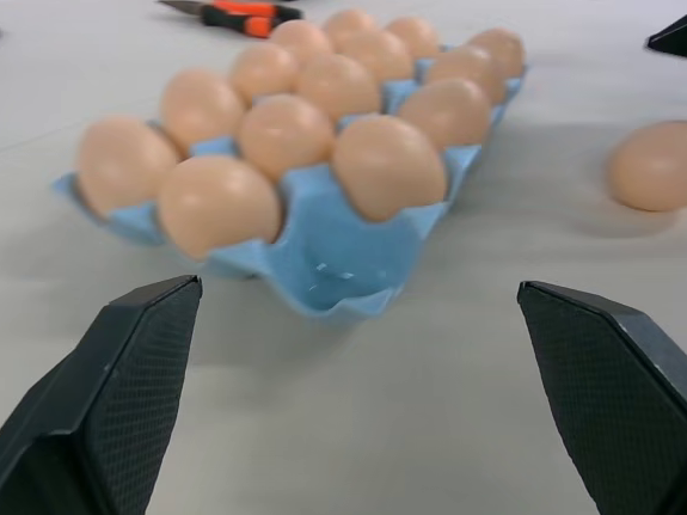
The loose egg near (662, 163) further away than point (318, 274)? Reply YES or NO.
YES
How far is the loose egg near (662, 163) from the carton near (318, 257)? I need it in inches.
roughly 5.8 inches
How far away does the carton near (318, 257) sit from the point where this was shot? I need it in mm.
roughly 168 millimetres
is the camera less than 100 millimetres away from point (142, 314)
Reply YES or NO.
YES
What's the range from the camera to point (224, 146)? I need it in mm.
roughly 187 millimetres
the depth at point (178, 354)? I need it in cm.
roughly 8.6 centimetres
